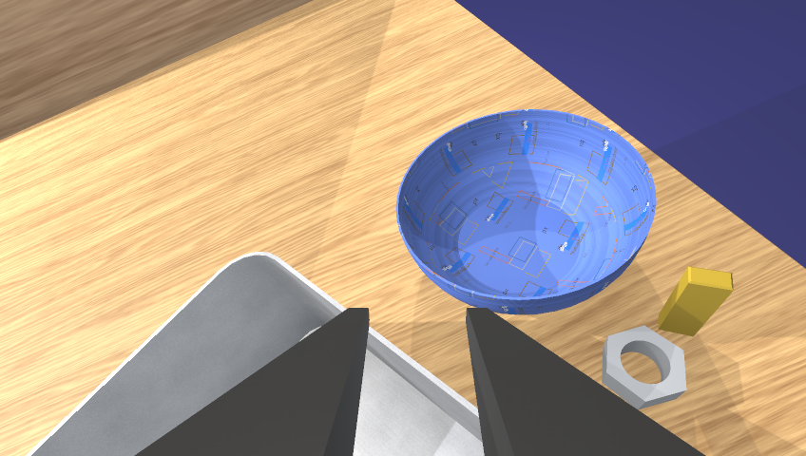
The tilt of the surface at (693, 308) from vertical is 0°.
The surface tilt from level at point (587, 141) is 81°.
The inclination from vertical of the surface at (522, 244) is 90°.
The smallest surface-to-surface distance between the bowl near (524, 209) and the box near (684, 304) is 2.0 cm.
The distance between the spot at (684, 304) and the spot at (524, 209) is 11.3 cm.
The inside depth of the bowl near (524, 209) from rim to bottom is 5.2 cm.
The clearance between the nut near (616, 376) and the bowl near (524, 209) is 2.1 cm.
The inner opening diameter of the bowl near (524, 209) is 13.5 cm.
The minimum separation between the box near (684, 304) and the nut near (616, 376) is 1.0 cm.
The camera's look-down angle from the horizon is 50°.
